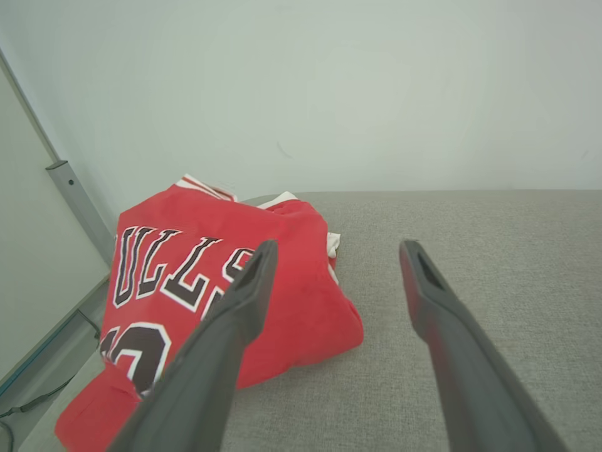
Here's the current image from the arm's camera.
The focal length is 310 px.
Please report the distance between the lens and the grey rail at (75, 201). ~0.734 metres
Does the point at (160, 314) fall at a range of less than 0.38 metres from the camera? yes
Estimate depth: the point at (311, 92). ~0.537 metres
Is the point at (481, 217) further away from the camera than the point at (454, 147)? no
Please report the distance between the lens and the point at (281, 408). ~0.208 metres
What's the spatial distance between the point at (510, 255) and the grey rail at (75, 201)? ~0.850 metres
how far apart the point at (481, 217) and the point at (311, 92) ~0.361 metres
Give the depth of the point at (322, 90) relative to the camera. ~0.531 metres
